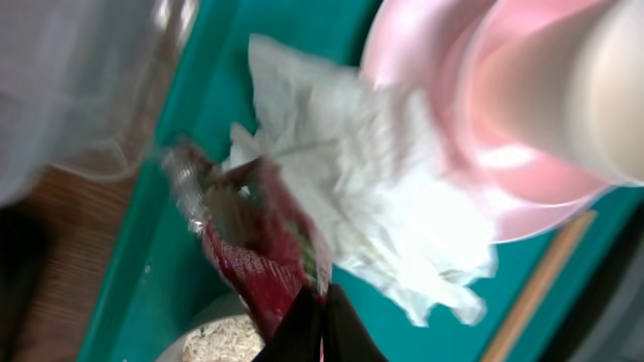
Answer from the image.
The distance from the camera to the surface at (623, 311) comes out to 21.7 cm.
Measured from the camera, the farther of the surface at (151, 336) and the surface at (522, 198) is the surface at (151, 336).
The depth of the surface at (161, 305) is 20.9 cm.
